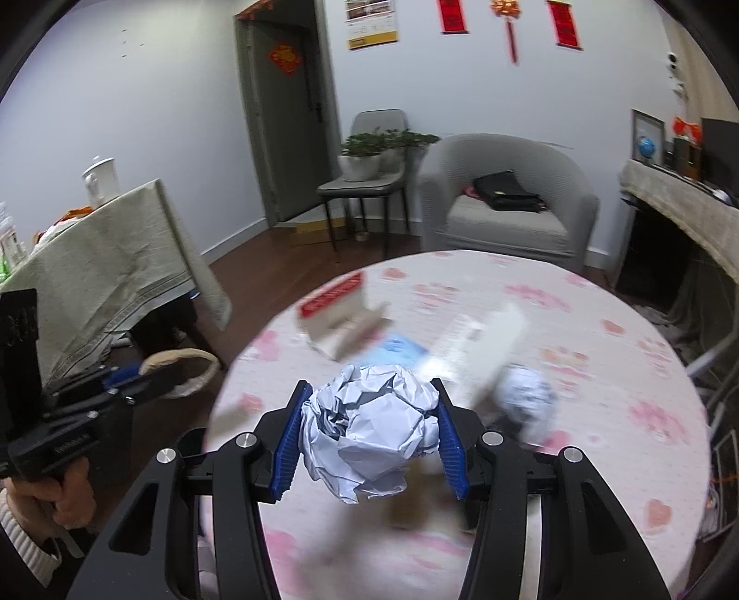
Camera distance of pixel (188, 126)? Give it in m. 1.36 m
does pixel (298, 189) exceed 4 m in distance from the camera no
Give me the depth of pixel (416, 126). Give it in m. 1.35 m
